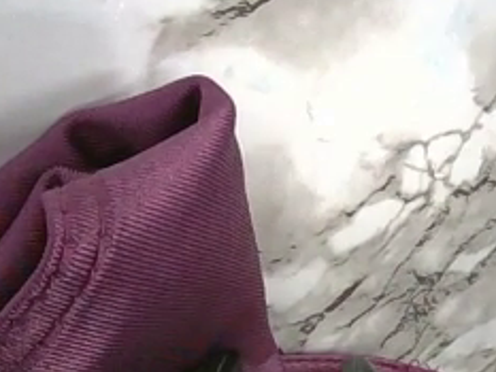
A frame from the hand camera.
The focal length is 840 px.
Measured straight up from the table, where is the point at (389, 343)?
approx. 0.000m
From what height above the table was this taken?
approx. 0.108m
